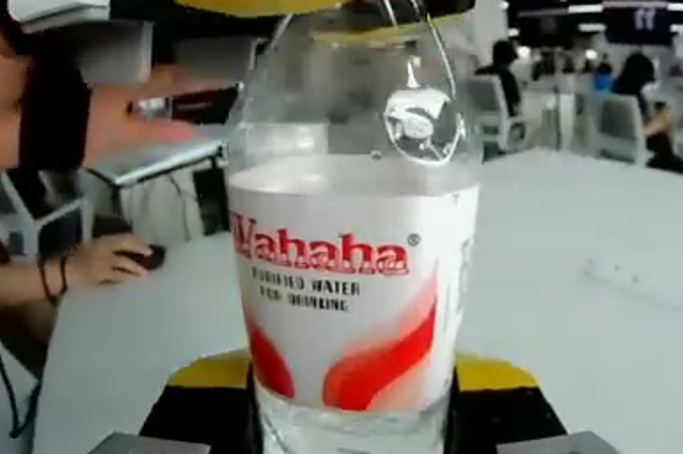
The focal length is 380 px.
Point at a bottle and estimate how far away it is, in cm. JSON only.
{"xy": [352, 142], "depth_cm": 6.3}
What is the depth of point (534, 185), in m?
0.702
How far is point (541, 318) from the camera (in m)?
0.312
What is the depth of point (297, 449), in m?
0.073
